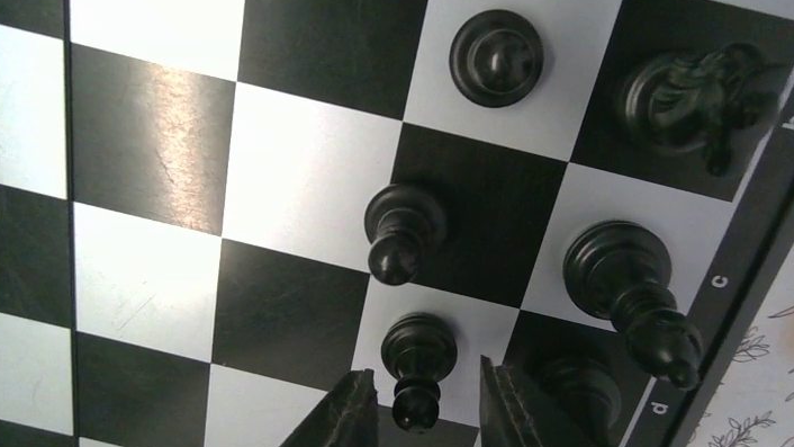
How far apart are the jaw tips and the black pawn at <418, 358>?
=> 0.8 cm
Compared with the jaws, is the knight at <682, 97> on the left or the right?
=> right
wrist cam: the knight at <682, 97> above or below the jaws' center line, how far
=> up by 5.8 cm
Need the left-right offset of the bishop at <624, 276> wrt the fingertips.
=> right by 3.1 cm
Depth reading at the knight at <682, 97>?
=> 7.0 cm
